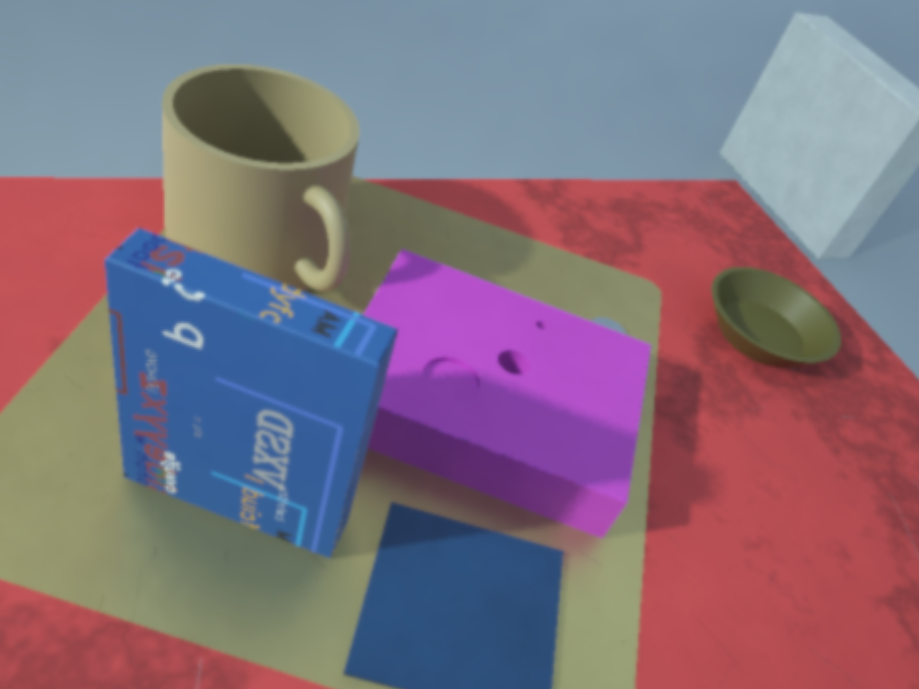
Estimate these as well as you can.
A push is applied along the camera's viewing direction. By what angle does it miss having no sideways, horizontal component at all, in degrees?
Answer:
48
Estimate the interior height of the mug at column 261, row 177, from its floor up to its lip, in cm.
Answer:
6.9
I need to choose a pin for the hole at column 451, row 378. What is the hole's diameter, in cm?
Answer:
2.7
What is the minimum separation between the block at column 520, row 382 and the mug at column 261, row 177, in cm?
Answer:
1.6
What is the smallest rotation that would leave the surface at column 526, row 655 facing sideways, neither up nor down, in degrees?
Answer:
90
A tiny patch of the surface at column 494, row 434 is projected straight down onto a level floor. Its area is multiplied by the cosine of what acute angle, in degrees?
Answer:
0
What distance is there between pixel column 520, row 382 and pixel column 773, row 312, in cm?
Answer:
22.5
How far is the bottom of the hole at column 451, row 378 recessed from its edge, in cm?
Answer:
0.3
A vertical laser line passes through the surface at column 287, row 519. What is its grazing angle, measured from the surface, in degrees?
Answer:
0
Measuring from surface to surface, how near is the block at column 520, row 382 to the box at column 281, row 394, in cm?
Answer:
4.0
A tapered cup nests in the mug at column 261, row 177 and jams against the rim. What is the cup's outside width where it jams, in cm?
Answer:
8.1
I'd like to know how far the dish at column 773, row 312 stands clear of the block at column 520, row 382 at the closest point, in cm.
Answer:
7.4
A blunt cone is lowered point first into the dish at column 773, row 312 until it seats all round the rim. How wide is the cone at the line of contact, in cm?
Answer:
7.6
